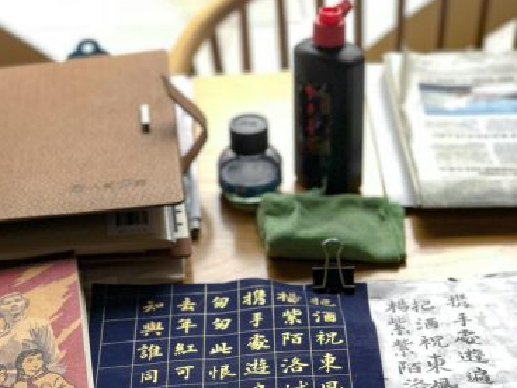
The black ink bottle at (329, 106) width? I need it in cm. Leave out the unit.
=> 5.0
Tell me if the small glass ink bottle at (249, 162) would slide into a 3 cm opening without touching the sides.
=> nope
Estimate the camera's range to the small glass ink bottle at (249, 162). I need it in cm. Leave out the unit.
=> 119.2
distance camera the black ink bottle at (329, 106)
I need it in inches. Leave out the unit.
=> 44.2
